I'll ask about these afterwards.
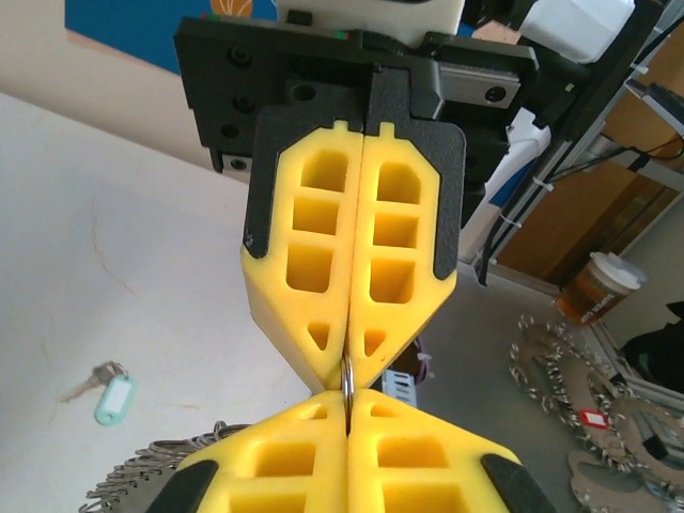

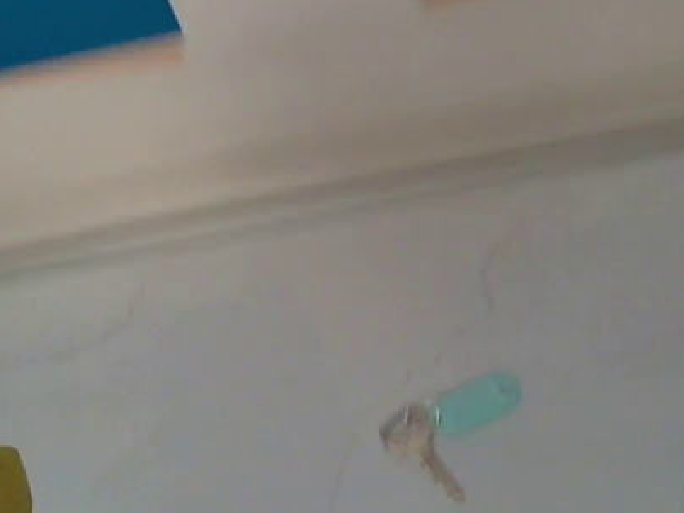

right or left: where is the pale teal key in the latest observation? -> right
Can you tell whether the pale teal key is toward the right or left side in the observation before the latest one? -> left
